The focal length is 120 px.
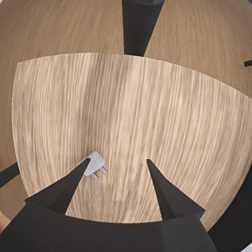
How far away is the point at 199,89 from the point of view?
6.81 inches

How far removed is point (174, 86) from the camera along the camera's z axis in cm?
17.3

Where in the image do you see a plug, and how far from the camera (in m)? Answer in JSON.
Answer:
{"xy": [94, 165], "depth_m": 0.177}

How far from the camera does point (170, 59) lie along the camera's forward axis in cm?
96.4

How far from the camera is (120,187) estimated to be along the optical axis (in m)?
0.206

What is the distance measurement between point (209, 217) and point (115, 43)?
4.514 feet

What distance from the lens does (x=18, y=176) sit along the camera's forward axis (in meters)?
1.230

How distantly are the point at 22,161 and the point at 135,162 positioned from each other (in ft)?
0.917

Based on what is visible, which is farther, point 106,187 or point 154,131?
point 106,187

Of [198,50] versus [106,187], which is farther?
[198,50]

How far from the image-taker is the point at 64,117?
0.182 meters

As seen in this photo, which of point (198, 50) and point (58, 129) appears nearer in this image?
point (58, 129)

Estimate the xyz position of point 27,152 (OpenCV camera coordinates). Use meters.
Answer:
(-0.229, 0.063, 0.195)

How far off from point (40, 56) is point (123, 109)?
1478 millimetres

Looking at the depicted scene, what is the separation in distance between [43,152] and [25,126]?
0.071 m

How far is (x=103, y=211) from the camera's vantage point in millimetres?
220

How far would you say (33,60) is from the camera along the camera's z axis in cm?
16.0

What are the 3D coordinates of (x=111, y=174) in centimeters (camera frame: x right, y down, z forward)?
(-2.7, 9.1, 20.1)
